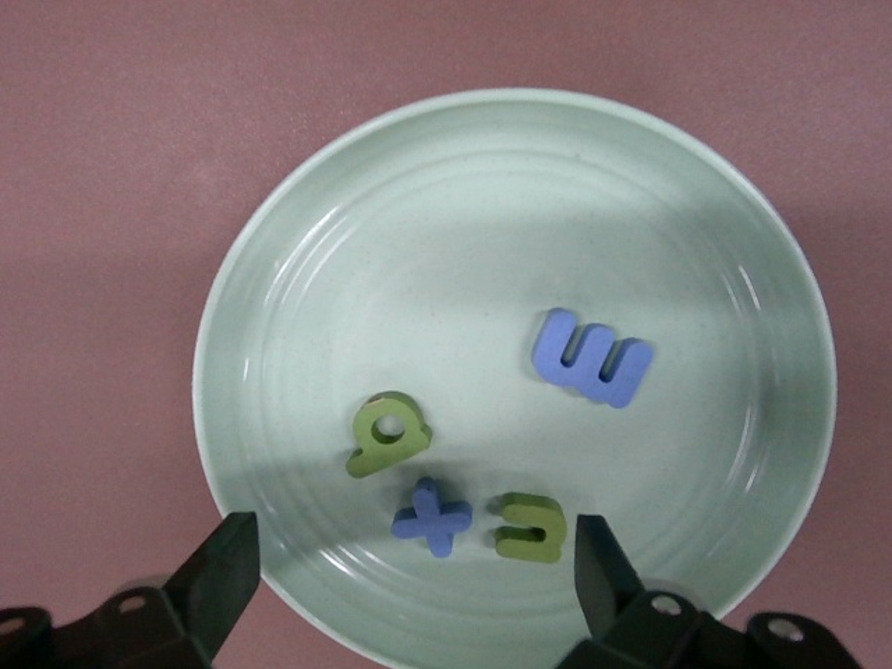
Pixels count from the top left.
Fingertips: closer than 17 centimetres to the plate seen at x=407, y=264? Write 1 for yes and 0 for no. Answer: 1
